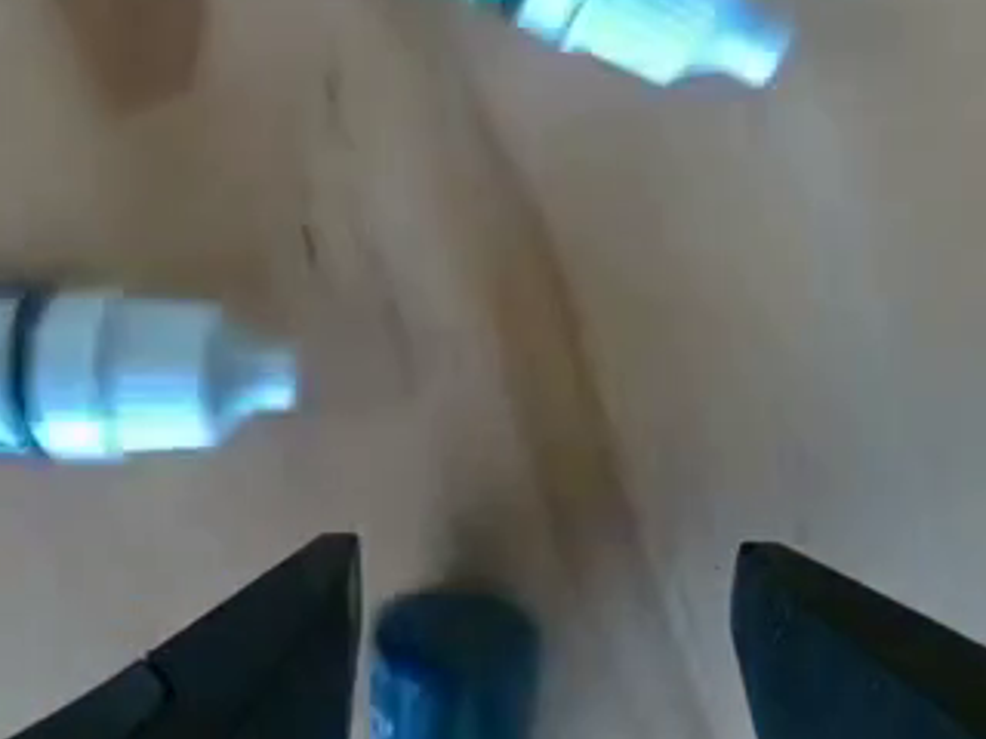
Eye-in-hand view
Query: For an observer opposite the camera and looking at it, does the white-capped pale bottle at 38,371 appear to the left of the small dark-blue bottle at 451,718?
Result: No
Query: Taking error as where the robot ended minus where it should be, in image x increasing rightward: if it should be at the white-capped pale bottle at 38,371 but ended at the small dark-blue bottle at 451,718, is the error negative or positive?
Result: Positive
